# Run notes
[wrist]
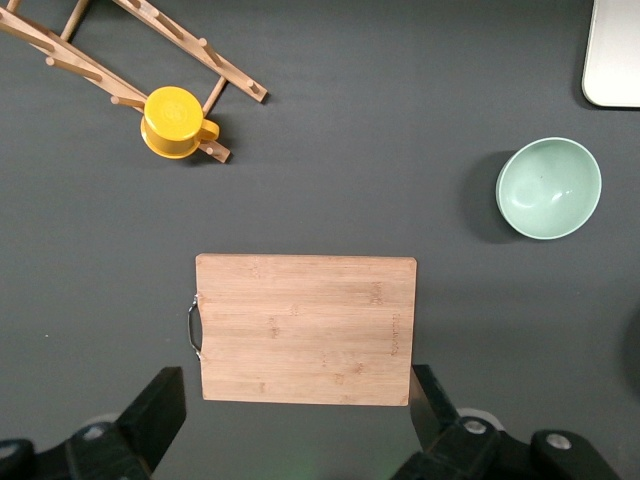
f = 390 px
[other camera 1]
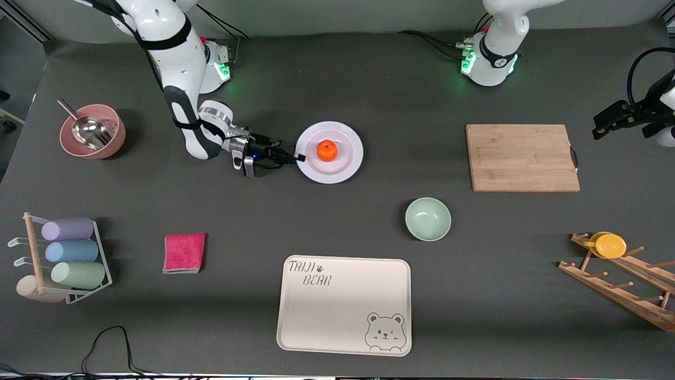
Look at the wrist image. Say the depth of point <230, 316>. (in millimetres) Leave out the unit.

598

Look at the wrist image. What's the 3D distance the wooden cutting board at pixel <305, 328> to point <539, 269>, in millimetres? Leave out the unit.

366

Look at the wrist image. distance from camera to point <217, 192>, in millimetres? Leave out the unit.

578

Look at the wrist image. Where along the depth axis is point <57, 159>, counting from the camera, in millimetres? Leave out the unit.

577

